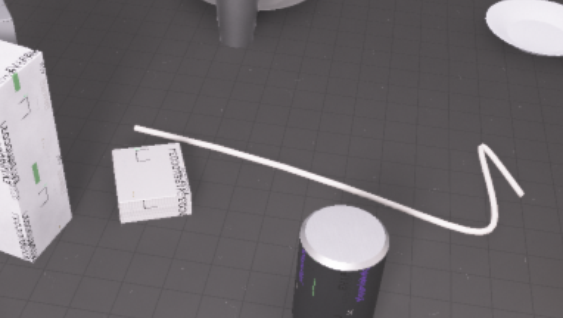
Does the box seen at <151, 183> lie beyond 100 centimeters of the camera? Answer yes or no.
No.

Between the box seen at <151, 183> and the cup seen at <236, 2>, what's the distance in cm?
About 31.3 centimeters.

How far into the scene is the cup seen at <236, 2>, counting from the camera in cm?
About 98.4 centimeters.

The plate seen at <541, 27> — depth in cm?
About 111.4 centimeters.

